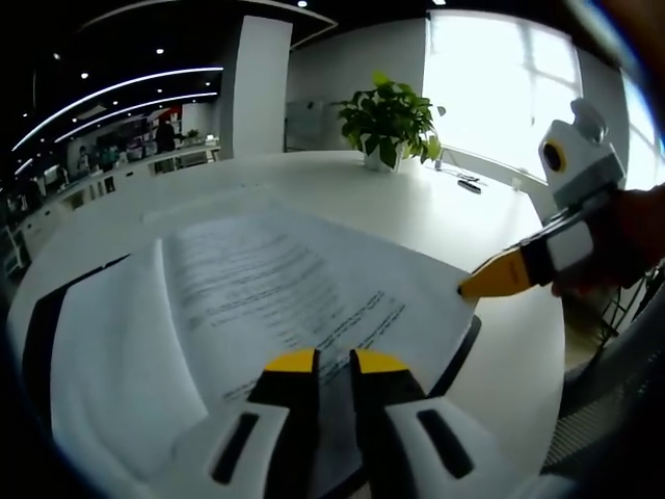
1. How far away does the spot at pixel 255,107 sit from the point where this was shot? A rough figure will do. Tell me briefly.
It's 7 feet away.
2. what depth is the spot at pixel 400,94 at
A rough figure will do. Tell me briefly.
That's 2 feet.
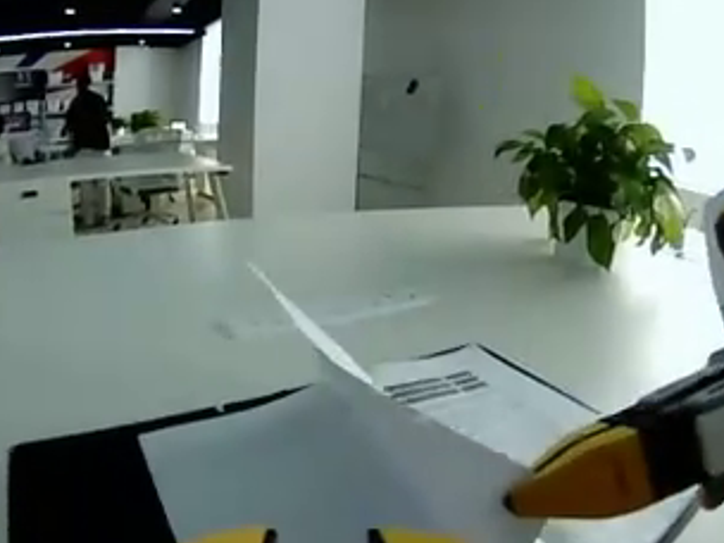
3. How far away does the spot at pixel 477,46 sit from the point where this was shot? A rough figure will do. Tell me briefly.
It's 10 feet away.
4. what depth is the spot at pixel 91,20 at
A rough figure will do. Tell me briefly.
That's 18 feet.
